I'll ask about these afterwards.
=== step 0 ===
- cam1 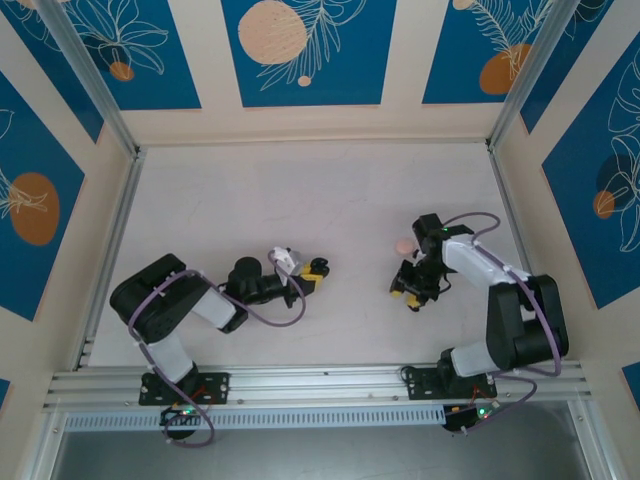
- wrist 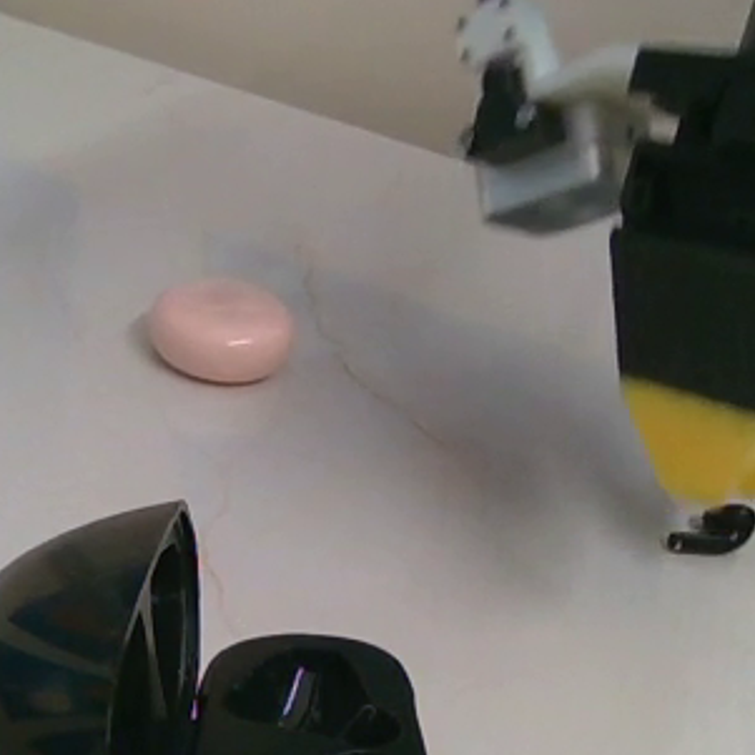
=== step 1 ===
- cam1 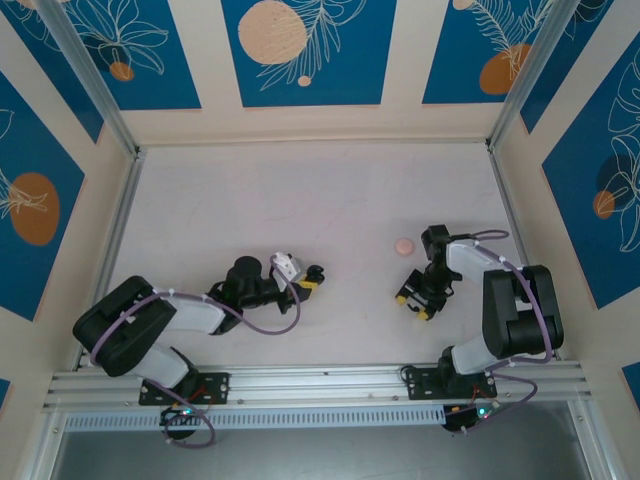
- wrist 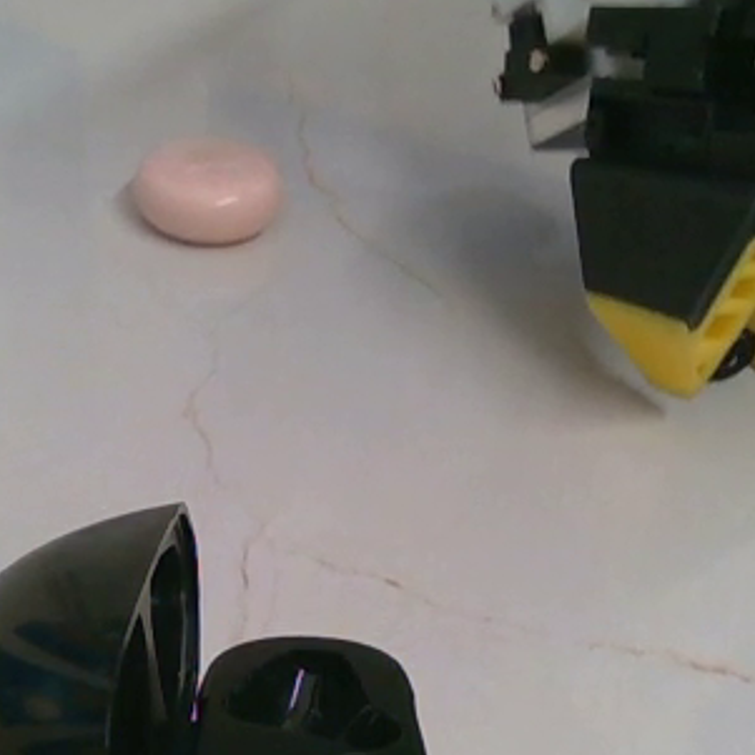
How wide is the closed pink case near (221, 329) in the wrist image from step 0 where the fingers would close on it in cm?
That'd be about 5.0 centimetres.

